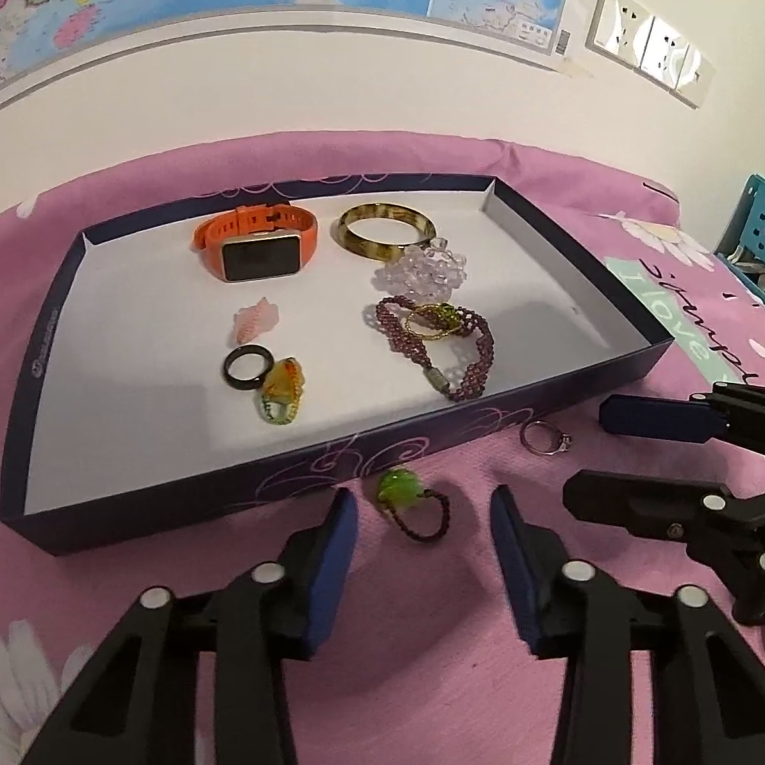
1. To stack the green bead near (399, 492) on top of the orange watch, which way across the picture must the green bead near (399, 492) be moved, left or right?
left
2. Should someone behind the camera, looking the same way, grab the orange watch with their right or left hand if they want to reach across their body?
right
